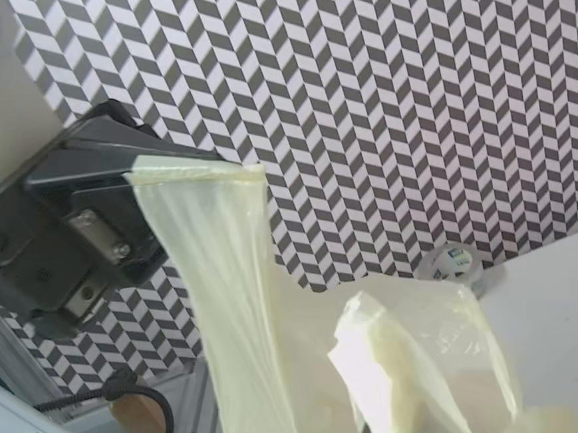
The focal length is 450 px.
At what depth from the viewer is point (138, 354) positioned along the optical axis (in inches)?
32.87

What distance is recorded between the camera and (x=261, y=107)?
0.656m

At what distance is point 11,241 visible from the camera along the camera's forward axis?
0.695ft

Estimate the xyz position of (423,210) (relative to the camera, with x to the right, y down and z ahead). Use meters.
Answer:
(0.234, -0.009, 0.732)

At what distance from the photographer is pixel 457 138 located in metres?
0.680

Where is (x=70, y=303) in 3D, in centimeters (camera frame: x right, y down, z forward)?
(-9.6, 3.7, 23.1)

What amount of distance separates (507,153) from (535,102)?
9.1 cm

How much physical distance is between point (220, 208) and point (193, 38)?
1.622ft

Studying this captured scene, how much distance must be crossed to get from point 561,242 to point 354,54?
1.497 ft

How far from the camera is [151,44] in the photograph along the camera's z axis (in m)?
0.621

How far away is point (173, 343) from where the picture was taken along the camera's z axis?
2.709 feet

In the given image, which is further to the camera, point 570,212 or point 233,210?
point 570,212

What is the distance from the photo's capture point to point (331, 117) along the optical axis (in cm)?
66.4

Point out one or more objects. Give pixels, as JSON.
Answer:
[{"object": "small clear roll", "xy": [453, 261]}]

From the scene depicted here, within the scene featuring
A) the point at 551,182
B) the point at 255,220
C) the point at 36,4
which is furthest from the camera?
the point at 551,182

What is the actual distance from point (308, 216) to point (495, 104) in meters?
0.346

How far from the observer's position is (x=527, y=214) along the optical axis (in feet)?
2.430

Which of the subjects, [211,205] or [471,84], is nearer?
[211,205]
